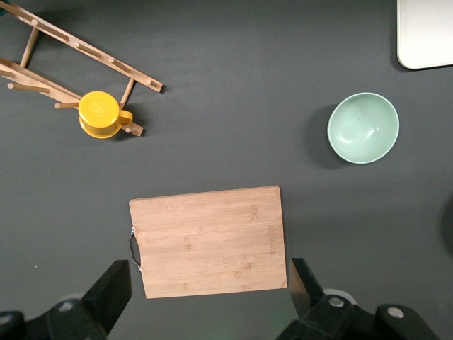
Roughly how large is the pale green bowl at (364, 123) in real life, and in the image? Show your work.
Physical size ≈ 13.6 cm
Edge pixels: (363, 93), (363, 163)
Apparent size = 163 - 93 = 70 px
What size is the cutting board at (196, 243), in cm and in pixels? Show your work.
Physical size ≈ 32.4 cm
Edge pixels: (140, 249), (283, 236)
Apparent size = √((283 - 140)² + (249 - 236)²) = 144 px
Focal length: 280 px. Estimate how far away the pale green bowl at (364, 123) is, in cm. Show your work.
Distance = focal length × physical size / apparent size = 280 × 13.6 / 70 = 54.4 cm
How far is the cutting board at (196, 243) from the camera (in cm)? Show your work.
Distance = focal length × physical size / apparent size = 280 × 32.4 / 144 = 63.0 cm
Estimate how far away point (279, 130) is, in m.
0.580
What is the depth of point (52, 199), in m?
0.619
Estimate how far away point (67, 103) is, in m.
0.483
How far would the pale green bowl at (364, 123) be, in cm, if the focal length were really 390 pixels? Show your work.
Distance = focal length × physical size / apparent size = 390 × 13.6 / 70 = 75.8 cm
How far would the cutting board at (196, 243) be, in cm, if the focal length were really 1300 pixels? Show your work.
Distance = focal length × physical size / apparent size = 1300 × 32.4 / 144 = 292.5 cm
